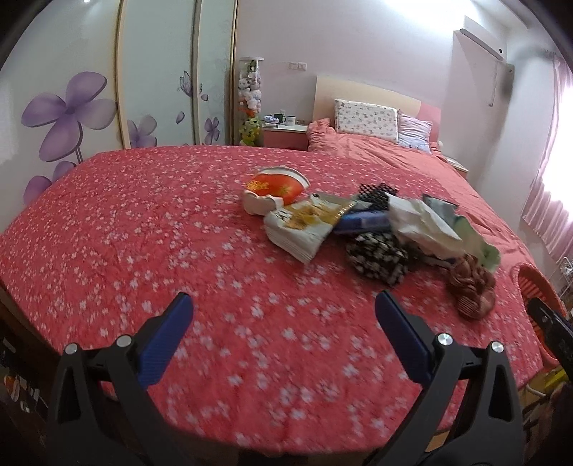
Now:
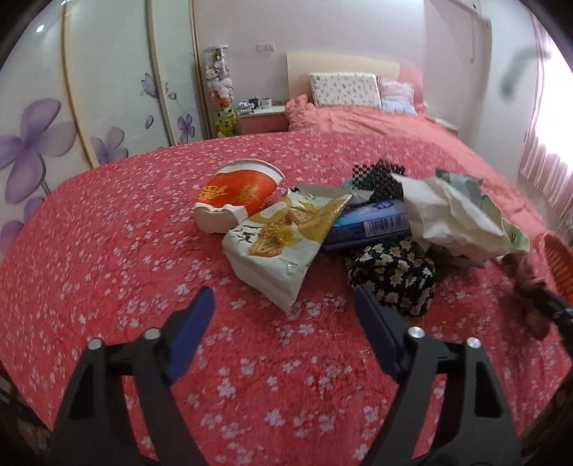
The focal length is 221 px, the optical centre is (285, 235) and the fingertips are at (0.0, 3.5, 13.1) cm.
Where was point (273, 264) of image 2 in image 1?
[301, 234]
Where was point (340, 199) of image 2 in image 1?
[347, 204]
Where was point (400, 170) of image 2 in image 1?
[393, 191]
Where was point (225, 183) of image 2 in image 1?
[267, 181]
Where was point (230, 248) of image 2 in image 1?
[270, 223]
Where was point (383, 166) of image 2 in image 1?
[382, 188]
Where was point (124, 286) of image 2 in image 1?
[175, 240]
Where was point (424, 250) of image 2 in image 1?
[401, 243]
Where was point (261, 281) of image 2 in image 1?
[291, 244]
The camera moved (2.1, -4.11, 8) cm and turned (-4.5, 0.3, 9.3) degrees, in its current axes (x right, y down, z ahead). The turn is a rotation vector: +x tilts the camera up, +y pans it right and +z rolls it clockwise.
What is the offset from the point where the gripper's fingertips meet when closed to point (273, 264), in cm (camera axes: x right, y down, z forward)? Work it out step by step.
In image 1: (301, 234)
Lens distortion: small
Without the rotation = (301, 234) rotated by (4.5, -0.3, -9.3) degrees = (298, 214)
Shift in y = 214 - 264 = -50 px
Pixels from centre = 214 - 235 = -21 px
Depth = (focal length * move down - pixels from centre * move ahead) / shift = (221 * (-4.11) - (-21) * 8) / (-50) = (-908.31 - (-168)) / (-50) = -740.31 / (-50) = 14.8 cm
Right of the camera = (x - centre x) * depth / focal length = (273 - 285) * 14.8 / 221 = -0.8 cm
Down from the camera = (y - centre y) * depth / focal length = (264 - 235) * 14.8 / 221 = 1.9 cm
From the fingertips = (right, down, depth) - fingertips = (-0.8, 1.9, 14.8) - (0.0, 3.5, 13.1) = (-0.8, -1.6, 1.7) cm
Between the fingers? no
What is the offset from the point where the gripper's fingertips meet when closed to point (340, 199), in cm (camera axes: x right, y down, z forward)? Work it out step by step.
In image 1: (347, 204)
Lens distortion: small
Without the rotation = (347, 204) rotated by (4.5, -0.3, -9.3) degrees = (339, 176)
Shift in y = 176 - 199 = -23 px
Pixels from centre = 176 - 235 = -59 px
Depth = (focal length * move down - pixels from centre * move ahead) / shift = (221 * (-4.11) - (-59) * 8) / (-23) = (-908.31 - (-472)) / (-23) = -436.31 / (-23) = 19.0 cm
Right of the camera ~ 4.9 cm
Down from the camera ~ -3.1 cm
From the fingertips = (right, down, depth) - fingertips = (4.9, -3.1, 19.0) - (0.0, 3.5, 13.1) = (4.9, -6.6, 5.9) cm
Between the fingers? no
